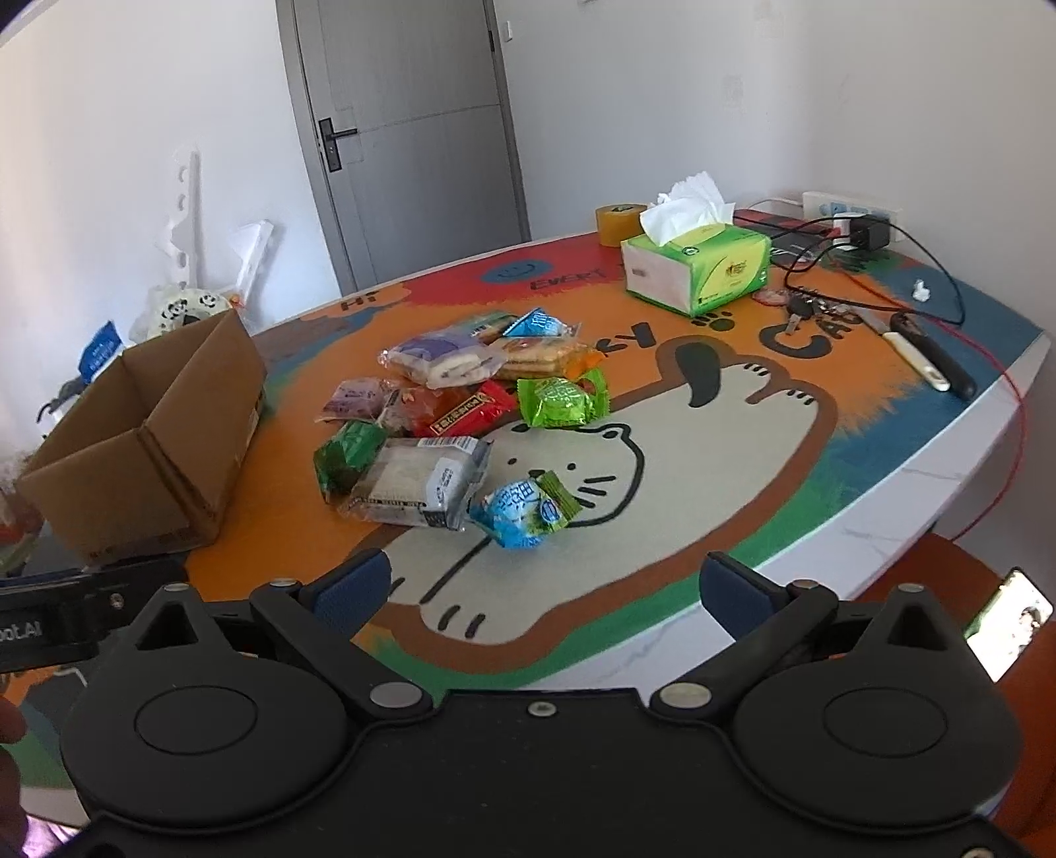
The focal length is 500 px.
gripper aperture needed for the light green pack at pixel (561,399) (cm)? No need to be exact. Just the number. 3
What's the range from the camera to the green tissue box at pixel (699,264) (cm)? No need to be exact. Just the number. 40
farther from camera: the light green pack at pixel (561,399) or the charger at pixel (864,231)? charger
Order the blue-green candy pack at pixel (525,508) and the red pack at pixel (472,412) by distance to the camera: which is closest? blue-green candy pack
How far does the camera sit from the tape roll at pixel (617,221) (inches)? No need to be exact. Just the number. 25
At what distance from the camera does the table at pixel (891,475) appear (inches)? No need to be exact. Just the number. 10
